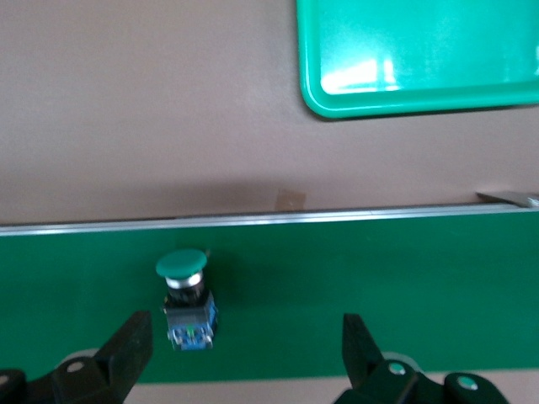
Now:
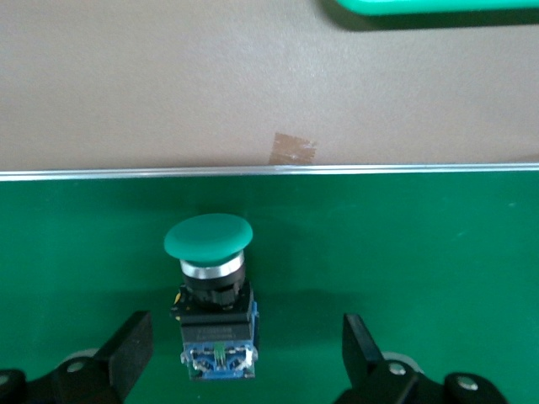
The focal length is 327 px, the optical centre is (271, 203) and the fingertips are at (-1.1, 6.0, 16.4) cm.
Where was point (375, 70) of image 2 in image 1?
[344, 146]
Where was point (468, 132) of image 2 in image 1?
[411, 185]
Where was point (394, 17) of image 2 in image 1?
[353, 117]
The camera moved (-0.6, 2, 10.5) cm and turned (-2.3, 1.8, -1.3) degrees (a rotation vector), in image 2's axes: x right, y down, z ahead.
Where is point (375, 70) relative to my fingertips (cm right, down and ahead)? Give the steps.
Match in image 1: (344, 146)
Lens distortion: small
Without the rotation = (344, 146) rotated by (2.3, -1.8, 1.3) degrees = (335, 134)
Shift in y = 134 - 70 = 64 px
Pixels from centre = 134 - 203 = -69 px
Depth = (focal length * move down - pixels from centre * move ahead) / shift = (327 * 2 - (-69) * 10.5) / 64 = (654 - (-724.5)) / 64 = 1378.5 / 64 = 21.5 cm
Right of the camera = (x - centre x) * depth / focal length = (375 - 271) * 21.5 / 327 = 6.8 cm
Down from the camera = (y - centre y) * depth / focal length = (70 - 203) * 21.5 / 327 = -8.7 cm
Offset = (right, down, depth) - fingertips = (6.8, -8.7, 21.5) - (-1.1, 6.0, 16.4) = (7.9, -14.7, 5.1) cm
Between the fingers? no
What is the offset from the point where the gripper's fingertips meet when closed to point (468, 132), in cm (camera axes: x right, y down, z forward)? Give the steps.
Match in image 1: (411, 185)
Lens distortion: small
Without the rotation = (411, 185) rotated by (2.3, -1.8, 1.3) degrees = (400, 175)
Shift in x = 400 - 468 = -68 px
Pixels from centre = 400 - 271 = 129 px
Depth = (focal length * move right - pixels from centre * move ahead) / shift = (327 * (-0.6) - 129 * 10.5) / (-68) = (-196.2 - 1354.5) / (-68) = -1550.7 / (-68) = 22.8 cm
Right of the camera ~ 13.9 cm
Down from the camera ~ -5.0 cm
Offset = (right, down, depth) - fingertips = (13.9, -5.0, 22.8) - (-1.1, 6.0, 16.4) = (15.0, -11.0, 6.4) cm
Between the fingers? no
